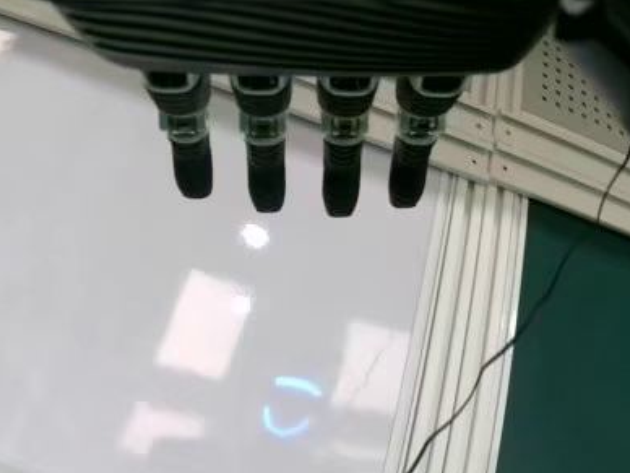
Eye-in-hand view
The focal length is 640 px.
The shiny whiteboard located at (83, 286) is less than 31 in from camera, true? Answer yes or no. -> Yes.
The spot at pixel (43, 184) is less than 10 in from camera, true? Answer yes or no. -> No.
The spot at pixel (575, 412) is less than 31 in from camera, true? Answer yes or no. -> Yes.
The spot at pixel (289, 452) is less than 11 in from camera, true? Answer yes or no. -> No.
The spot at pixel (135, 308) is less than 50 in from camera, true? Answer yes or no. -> Yes.
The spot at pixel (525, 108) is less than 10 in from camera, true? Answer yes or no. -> No.
